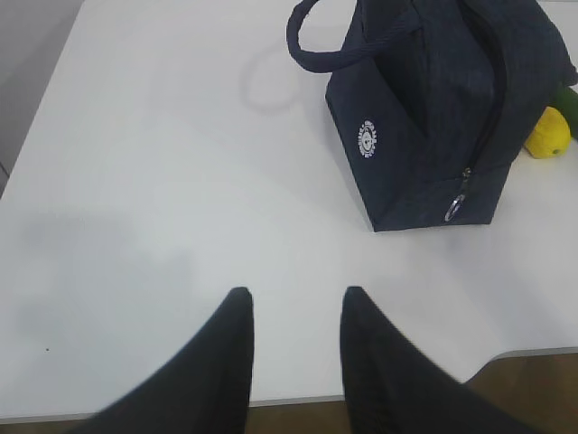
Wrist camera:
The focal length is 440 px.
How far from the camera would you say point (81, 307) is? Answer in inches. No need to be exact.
14 in
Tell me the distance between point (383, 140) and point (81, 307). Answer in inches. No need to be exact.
11 in
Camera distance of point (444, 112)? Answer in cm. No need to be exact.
31 cm
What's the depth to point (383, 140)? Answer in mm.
379 mm
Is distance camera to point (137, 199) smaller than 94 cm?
Yes
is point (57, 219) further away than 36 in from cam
No
